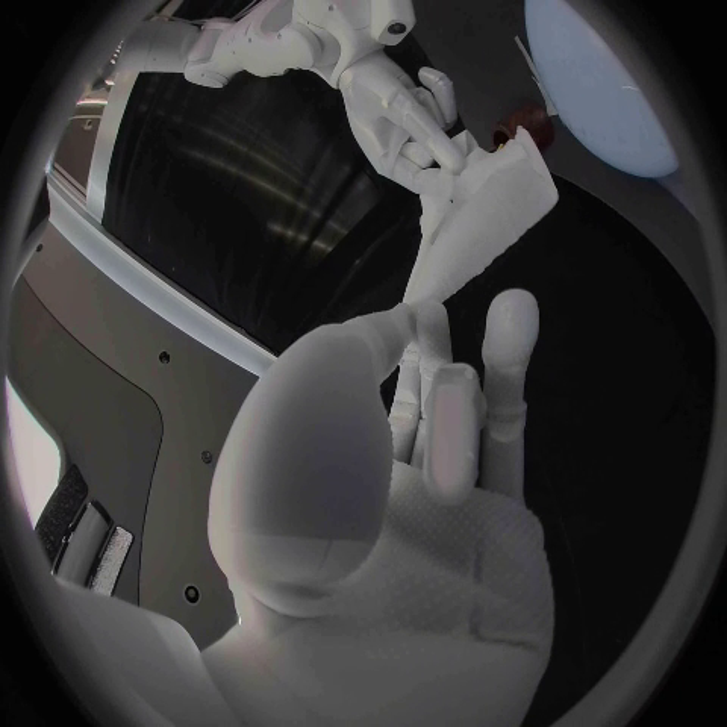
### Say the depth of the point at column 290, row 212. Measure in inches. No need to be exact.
Approximately 37 in.

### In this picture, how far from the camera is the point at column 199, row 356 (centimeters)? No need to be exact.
Somewhere near 103 cm.

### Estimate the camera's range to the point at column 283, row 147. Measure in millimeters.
The depth is 722 mm.

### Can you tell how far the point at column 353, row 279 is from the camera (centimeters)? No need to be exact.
Maybe 117 cm.

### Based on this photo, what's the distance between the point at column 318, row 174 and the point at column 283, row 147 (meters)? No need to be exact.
It's about 0.21 m.

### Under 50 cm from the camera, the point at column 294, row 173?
No

